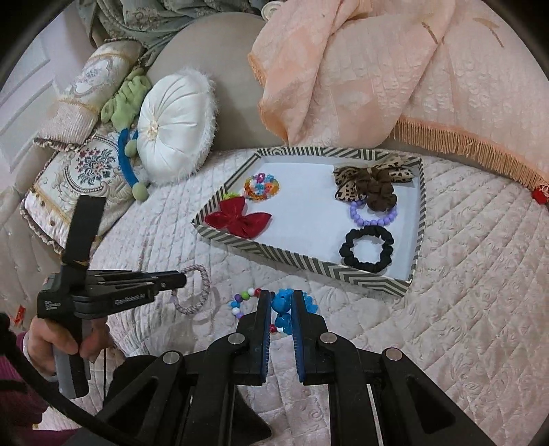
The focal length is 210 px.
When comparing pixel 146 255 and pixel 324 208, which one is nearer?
pixel 324 208

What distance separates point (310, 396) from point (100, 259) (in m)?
0.666

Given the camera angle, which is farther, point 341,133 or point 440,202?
point 341,133

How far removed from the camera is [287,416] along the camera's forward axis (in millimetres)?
149

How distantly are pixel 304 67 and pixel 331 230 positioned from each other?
33.3cm

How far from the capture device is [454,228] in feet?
0.683

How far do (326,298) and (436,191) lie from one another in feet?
0.801

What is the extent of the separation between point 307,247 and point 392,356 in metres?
0.210

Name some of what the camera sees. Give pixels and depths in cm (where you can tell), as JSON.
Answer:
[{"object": "peach fringed throw", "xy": [377, 69]}, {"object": "striped tray", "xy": [301, 264], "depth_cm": 23.9}, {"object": "multicolour bead bracelet", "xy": [242, 302]}, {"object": "black scrunchie", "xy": [366, 249], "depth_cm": 23.8}, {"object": "white round cushion", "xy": [175, 127], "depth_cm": 46.4}, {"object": "brown scrunchie", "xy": [373, 185], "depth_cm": 26.0}]

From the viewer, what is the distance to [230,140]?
0.617 metres

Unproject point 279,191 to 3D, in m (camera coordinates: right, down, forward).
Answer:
(0.006, -0.090, 0.363)

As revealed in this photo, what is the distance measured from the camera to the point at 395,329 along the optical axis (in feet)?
0.564

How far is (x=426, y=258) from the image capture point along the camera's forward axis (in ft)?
0.669

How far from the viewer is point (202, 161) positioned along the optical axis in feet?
1.764

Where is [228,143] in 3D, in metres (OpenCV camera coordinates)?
(-0.157, -0.329, 0.629)

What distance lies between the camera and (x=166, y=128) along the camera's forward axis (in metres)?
0.475

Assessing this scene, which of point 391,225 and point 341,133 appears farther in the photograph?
point 341,133

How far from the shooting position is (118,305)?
135 mm
